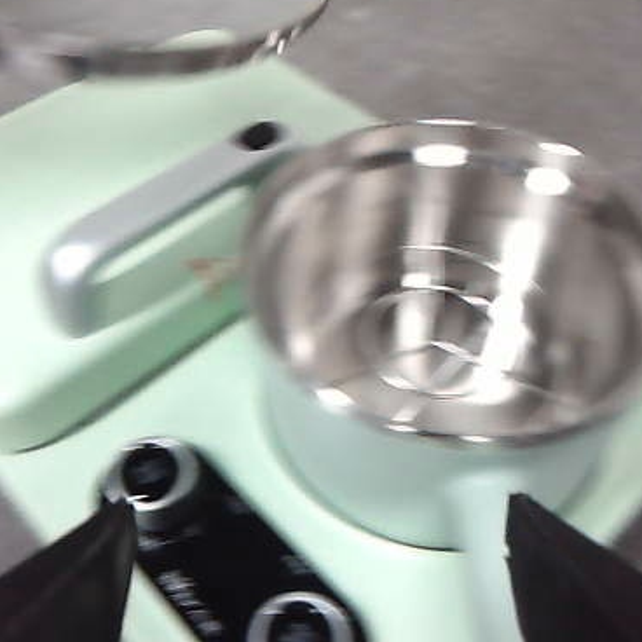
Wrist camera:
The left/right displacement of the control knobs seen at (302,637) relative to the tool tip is 0.006 meters left.
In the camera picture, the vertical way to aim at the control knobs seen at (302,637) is down.
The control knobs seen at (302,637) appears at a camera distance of 0.267 meters.
